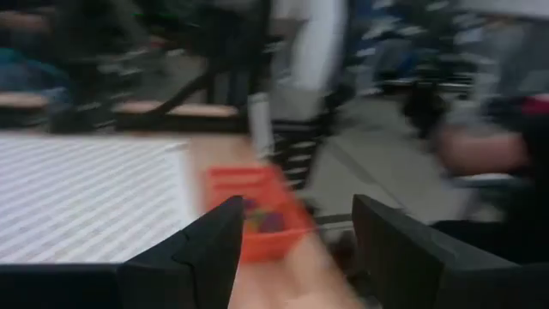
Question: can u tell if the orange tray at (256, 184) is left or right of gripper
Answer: left

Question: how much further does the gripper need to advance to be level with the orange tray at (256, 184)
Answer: about 32.1 cm

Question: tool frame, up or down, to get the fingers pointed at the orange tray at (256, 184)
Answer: down

